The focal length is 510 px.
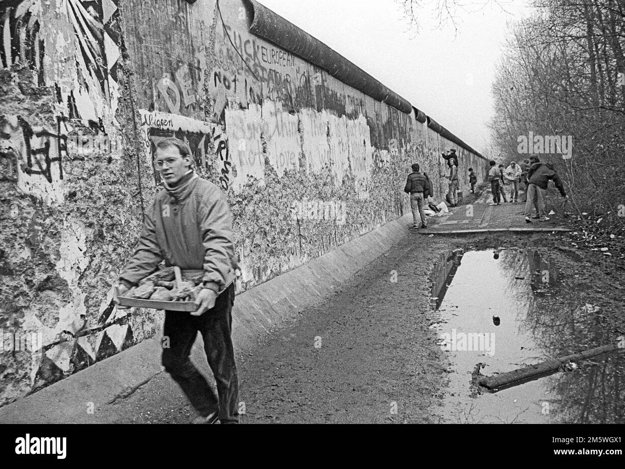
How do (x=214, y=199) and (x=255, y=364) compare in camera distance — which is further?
(x=255, y=364)

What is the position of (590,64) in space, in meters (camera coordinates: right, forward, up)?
(6.29, 11.52, 3.84)

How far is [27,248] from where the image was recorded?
3128 mm

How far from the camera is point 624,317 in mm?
5115

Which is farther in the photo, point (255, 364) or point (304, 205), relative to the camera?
point (304, 205)

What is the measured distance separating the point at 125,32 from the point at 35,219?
5.67 ft

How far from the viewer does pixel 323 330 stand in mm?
5538

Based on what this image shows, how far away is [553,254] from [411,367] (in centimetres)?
575

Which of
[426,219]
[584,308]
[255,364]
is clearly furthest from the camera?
[426,219]

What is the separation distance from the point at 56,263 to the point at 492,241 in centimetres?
946

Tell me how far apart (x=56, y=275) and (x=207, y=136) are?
2.22 m

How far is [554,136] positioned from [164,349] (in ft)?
48.1

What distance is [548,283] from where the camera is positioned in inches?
276

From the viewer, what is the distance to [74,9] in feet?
11.6

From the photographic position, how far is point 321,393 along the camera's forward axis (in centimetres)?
386

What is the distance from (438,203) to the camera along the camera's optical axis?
20.3m

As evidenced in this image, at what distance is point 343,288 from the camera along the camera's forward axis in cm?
769

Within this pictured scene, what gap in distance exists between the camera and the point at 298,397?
3800 mm

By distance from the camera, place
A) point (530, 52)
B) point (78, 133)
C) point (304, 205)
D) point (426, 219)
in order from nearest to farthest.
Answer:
point (78, 133)
point (304, 205)
point (426, 219)
point (530, 52)

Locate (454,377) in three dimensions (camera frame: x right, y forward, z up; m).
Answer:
(1.12, 4.03, -1.13)

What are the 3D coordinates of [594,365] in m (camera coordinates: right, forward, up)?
(2.21, 3.99, -1.03)

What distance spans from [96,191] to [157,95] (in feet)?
3.68
